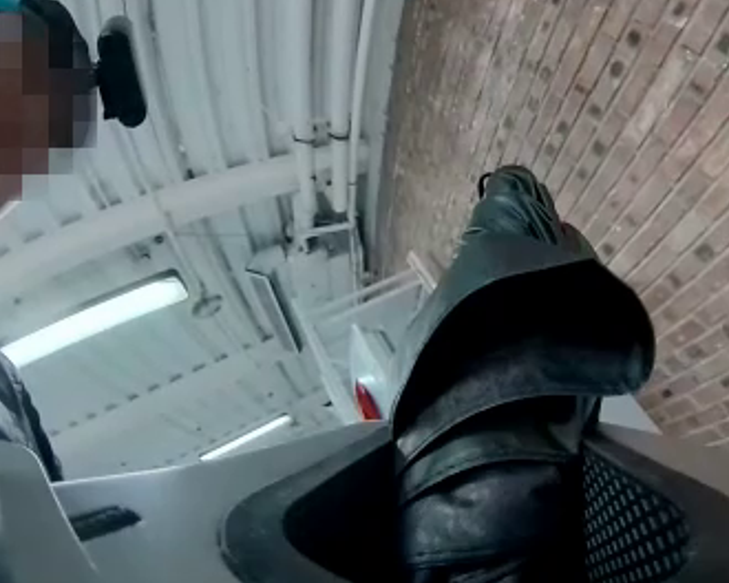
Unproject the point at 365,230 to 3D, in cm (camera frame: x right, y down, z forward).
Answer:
(-0.1, -42.7, 239.4)

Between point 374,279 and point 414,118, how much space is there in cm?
140.5

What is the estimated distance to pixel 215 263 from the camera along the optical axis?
2296 mm

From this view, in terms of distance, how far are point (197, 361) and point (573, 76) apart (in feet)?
10.79

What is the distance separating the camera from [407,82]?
1272mm

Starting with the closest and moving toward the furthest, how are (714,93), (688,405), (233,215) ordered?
1. (714,93)
2. (688,405)
3. (233,215)

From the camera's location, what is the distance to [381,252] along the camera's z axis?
7.394ft

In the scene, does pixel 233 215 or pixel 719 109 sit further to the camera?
pixel 233 215

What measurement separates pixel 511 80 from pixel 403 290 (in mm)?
1004

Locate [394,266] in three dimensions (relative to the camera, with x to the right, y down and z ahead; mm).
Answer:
(182, -158, 2123)

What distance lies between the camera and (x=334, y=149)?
1.55 metres

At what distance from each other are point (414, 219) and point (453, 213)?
14.67 inches

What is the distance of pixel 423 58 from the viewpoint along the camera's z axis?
1114 millimetres

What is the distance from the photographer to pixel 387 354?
30.35 inches

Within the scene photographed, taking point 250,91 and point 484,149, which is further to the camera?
point 250,91

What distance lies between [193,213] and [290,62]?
2.831 ft

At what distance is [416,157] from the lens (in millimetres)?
1414

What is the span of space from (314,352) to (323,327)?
104mm

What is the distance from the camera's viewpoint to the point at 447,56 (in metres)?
0.98

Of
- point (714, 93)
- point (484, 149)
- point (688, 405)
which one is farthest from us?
point (484, 149)

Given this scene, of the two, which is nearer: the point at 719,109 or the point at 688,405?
the point at 719,109

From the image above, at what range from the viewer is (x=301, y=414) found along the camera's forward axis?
4.27 m

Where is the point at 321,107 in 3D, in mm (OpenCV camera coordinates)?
(-238, -832, 1459)
